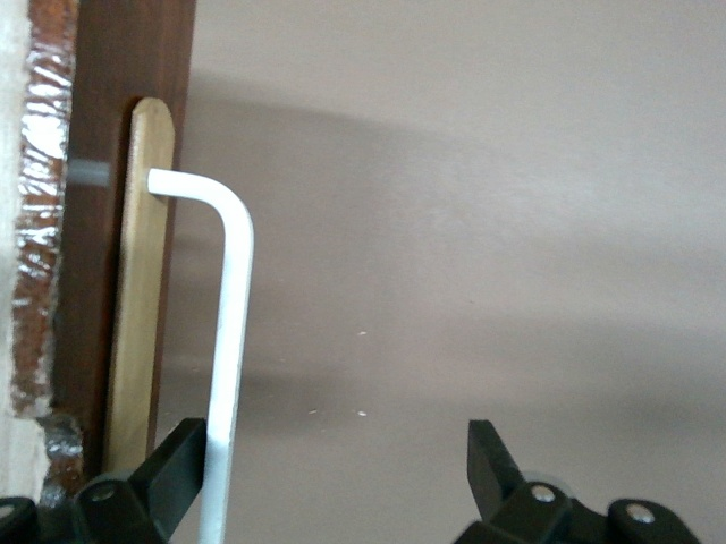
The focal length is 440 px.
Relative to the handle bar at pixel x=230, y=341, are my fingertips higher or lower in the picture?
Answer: lower
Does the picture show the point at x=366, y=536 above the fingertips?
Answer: no
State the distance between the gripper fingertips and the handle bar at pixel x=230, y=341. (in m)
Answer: 0.063 m
